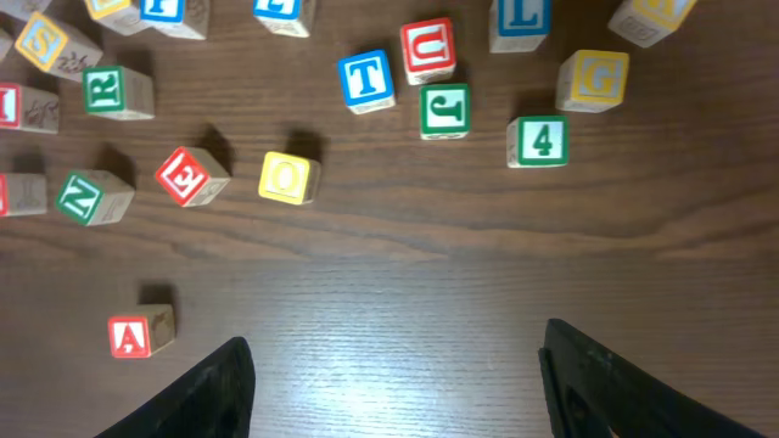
In the camera picture, the vertical way to aim at the cube at (537, 134) is up.
From the end effector fingertips to the block at (192, 177) it is 220 mm.
